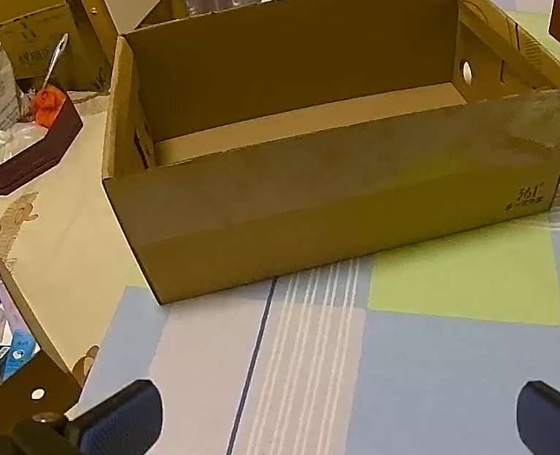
Is the dark tray at x=26, y=159 more in the foreground than pixel x=496, y=165?
Nope

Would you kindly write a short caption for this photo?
An open, empty cardboard box sits on a pastel patchwork-patterned cloth, seen from a gripper's camera.

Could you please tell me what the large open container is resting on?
A patterned cloth.

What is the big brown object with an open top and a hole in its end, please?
It is an empty cardboard box without a lid.

depth from camera for pixel x=60, y=297
Tell me briefly.
Roughly 31 inches.

